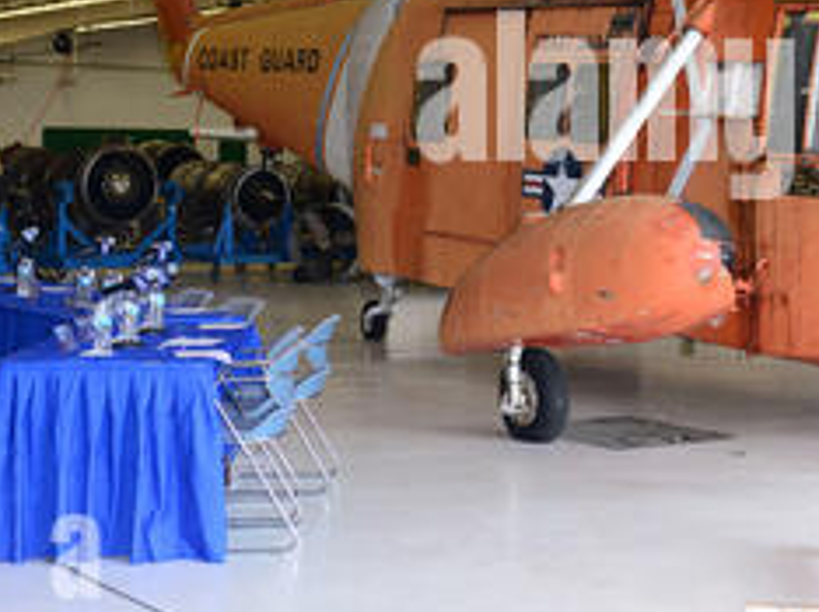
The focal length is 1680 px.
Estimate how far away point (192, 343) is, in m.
6.488
